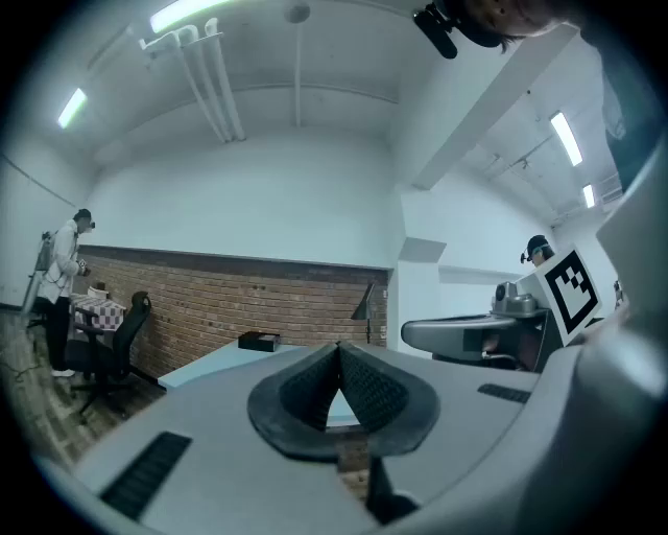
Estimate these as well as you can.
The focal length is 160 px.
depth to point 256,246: 115.9 centimeters
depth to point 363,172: 143.9 centimeters
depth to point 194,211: 114.2 centimeters
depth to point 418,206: 117.8 centimeters
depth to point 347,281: 133.3 centimeters
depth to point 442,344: 11.5 centimeters
